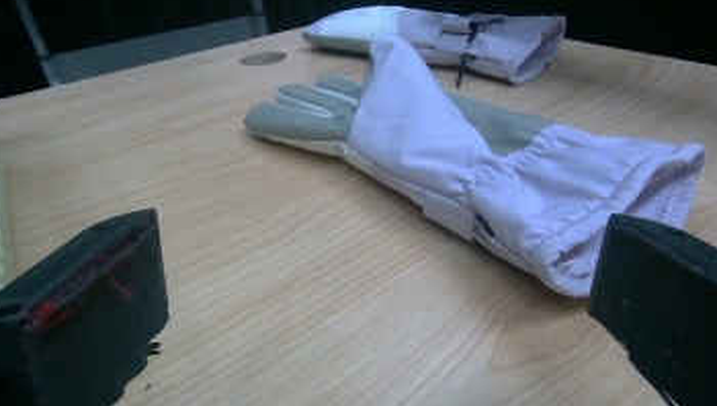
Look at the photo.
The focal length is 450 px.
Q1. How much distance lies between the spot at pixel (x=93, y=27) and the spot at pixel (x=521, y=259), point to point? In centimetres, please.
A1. 155.0 centimeters

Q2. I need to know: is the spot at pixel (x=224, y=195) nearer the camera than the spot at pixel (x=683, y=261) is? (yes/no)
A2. no

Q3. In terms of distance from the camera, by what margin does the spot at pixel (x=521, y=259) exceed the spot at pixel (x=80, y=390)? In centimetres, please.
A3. 11.2 centimeters

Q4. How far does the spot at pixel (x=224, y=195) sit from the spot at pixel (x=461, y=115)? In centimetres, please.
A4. 13.4 centimeters

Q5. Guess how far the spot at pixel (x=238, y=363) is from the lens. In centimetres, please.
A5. 15.3 centimeters

